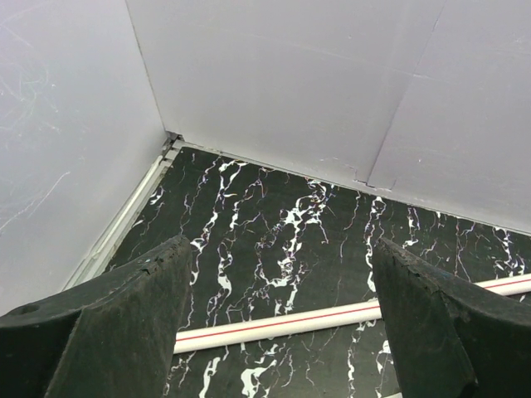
I need to know whether the thin white pipe near 284,325 is less than 0.51 metres from the hand's fingertips.
A. No B. Yes
Answer:
B
